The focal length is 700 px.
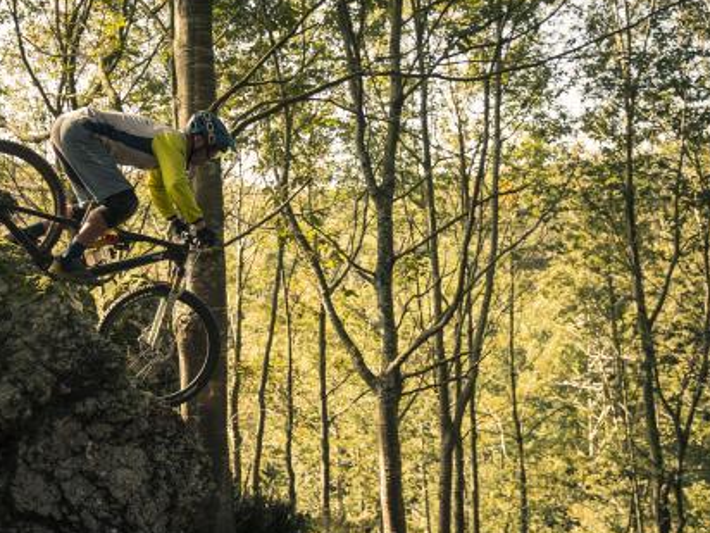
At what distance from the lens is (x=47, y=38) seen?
16252 millimetres

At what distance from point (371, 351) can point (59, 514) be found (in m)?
30.8

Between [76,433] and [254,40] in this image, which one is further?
[254,40]

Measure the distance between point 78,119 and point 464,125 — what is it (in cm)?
1602

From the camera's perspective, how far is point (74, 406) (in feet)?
13.9

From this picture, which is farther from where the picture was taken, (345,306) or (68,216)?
(345,306)

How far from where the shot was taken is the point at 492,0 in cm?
1219

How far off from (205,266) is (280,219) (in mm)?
3474

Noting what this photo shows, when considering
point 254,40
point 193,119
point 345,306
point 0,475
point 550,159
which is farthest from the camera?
point 345,306

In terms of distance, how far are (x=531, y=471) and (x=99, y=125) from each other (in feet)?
119

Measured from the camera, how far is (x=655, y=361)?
1718 cm

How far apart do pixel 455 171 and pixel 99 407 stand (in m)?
16.8

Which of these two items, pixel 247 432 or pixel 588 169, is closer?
pixel 588 169

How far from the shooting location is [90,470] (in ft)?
13.5

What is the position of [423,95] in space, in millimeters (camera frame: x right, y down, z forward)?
(1596, -4041, 16586)

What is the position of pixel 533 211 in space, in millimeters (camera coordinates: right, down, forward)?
(4739, -1476, 18906)

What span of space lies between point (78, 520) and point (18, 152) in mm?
3353

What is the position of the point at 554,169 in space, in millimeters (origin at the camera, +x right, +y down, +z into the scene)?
(5108, -2491, 18284)

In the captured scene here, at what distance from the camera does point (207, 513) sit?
5689 mm

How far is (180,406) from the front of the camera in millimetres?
6057

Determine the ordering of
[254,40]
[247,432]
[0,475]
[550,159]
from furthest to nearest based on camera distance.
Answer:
[247,432] > [550,159] > [254,40] > [0,475]

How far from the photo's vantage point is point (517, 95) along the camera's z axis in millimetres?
15853

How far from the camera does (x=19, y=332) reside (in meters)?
4.22
